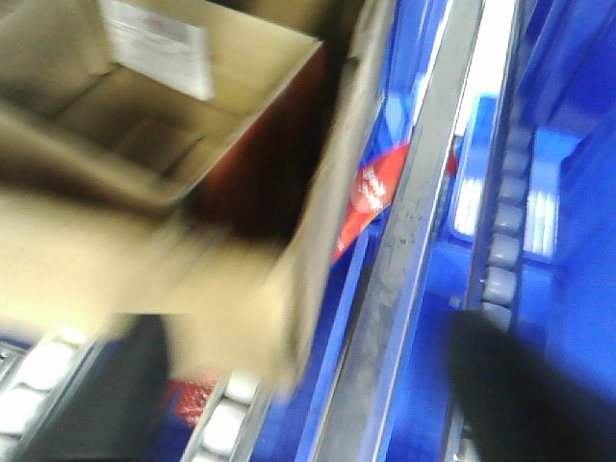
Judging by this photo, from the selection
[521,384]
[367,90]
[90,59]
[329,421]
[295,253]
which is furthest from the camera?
[90,59]

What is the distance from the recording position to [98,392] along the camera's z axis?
0.279ft

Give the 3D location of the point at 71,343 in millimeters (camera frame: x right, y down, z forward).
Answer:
(-159, 86, 323)

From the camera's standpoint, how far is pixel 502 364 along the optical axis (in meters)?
0.091

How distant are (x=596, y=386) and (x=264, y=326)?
10.8cm

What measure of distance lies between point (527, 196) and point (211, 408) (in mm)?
316

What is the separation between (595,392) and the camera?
7.7cm

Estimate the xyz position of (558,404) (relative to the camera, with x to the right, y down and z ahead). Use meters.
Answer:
(0.040, 0.030, 0.076)

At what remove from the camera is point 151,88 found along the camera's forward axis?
41.1 cm

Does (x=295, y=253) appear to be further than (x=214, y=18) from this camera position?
No

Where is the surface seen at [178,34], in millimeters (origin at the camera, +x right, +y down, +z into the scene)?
(-95, -133, 349)

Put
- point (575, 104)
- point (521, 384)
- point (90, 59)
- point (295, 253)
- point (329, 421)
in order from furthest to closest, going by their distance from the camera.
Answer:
point (575, 104) → point (90, 59) → point (329, 421) → point (295, 253) → point (521, 384)

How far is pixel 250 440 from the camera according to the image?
31.7 cm

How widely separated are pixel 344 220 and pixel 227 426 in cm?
17.2

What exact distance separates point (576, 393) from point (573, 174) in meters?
0.396

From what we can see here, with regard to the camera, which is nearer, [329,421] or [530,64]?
[329,421]

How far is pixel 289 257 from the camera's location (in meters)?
0.141

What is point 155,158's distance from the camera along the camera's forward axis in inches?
16.10

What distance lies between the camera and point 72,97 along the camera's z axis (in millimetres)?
397

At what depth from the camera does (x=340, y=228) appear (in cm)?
33.7

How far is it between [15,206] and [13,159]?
72 millimetres

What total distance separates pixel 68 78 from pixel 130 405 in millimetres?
372
